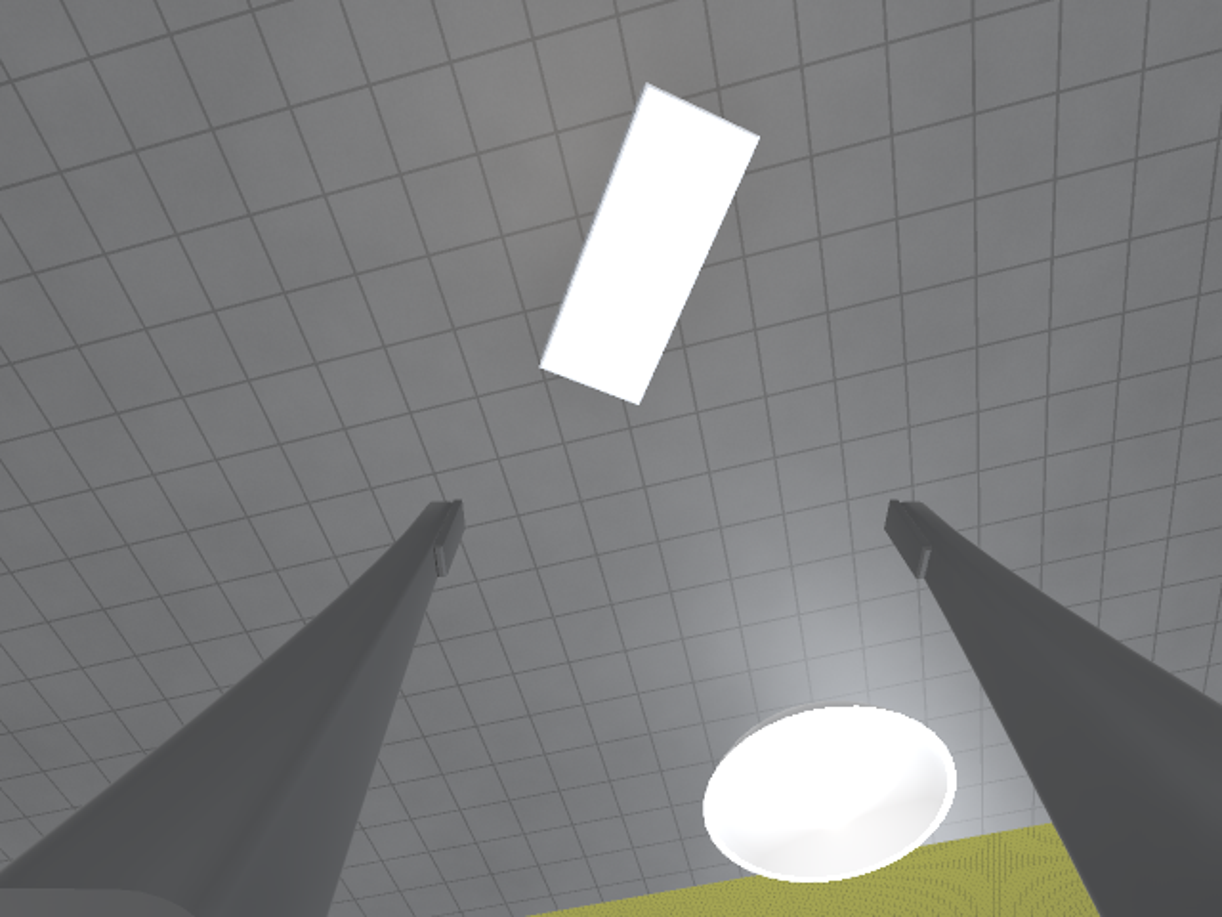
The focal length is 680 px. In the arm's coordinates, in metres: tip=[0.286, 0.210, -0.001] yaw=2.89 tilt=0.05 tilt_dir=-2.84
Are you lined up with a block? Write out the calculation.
Block: pixel (646, 243)
Where the gripper would land: (645, 383)
Offset right in the picture ~ -0.001 m
Offset up in the picture ~ 0.042 m
Picture right, in the arm's axes = (cos(yaw), sin(yaw)) = (cos(2.89), sin(2.89)) = (-0.969, 0.249)
Picture up, in the arm's axes = (-sin(yaw), cos(yaw)) = (-0.249, -0.969)
Move = offset right * picture right + offset up * picture up = -0.001 * (-0.969, 0.249) + 0.042 * (-0.249, -0.969) = (-0.009, -0.041) m
Target = tip + move = (0.286, 0.210) + (-0.009, -0.041) = (0.277, 0.169) m
Distance to move = sqrt((-0.009)**2 + (-0.041)**2) = 0.042 m
Lined up (within 0.02 m)? 0.042 >= 0.02, so no
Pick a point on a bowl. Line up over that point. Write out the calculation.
Bowl: pixel (829, 791)
Where the gripper would land: (645, 383)
Offset right in the picture ~ 0.076 m
Offset up in the picture ~ -0.171 m
Picture right, in the arm's axes = (cos(yaw), sin(yaw)) = (cos(2.89), sin(2.89)) = (-0.969, 0.249)
Picture up, in the arm's axes = (-sin(yaw), cos(yaw)) = (-0.249, -0.969)
Move = offset right * picture right + offset up * picture up = 0.076 * (-0.969, 0.249) + (-0.171) * (-0.249, -0.969) = (-0.031, 0.185) m
Target = tip + move = (0.286, 0.210) + (-0.031, 0.185) = (0.255, 0.395) m
Distance to move = sqrt((-0.031)**2 + 0.185**2) = 0.188 m
Lined up to begin with (within 0.02 m)? 0.188 >= 0.02, so no
